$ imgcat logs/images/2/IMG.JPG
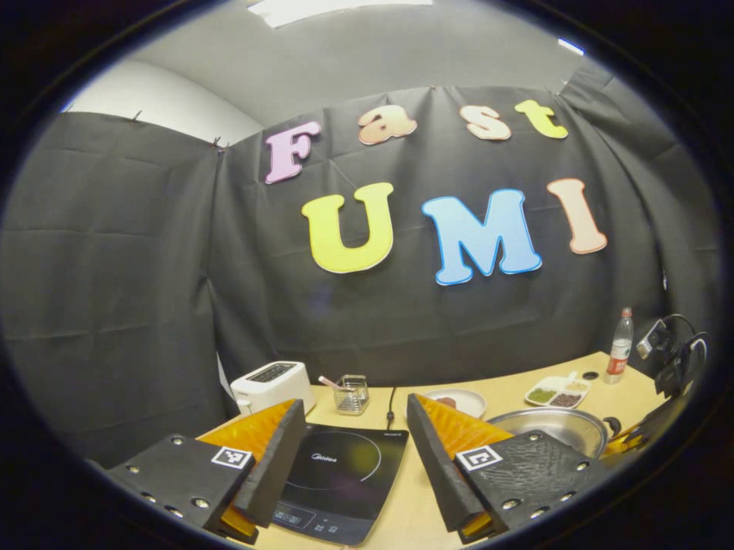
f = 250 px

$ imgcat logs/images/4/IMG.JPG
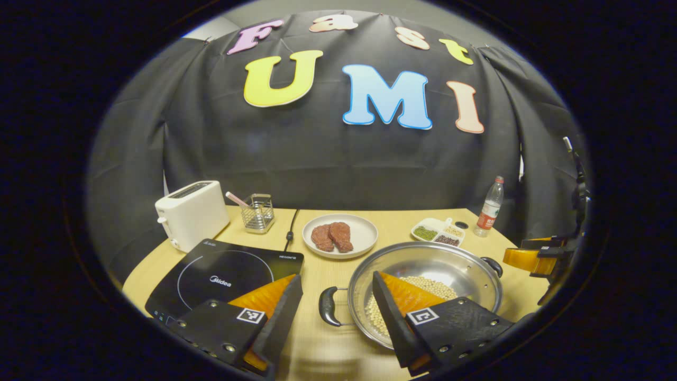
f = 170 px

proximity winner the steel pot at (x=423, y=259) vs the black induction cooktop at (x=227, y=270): The black induction cooktop.
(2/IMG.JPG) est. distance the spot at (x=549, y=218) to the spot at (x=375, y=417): 93.3 centimeters.
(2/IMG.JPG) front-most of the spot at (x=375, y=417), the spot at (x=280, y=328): The spot at (x=375, y=417).
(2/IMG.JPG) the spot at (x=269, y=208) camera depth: 96.9 centimeters.
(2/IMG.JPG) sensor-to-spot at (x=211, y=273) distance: 97.9 centimeters.
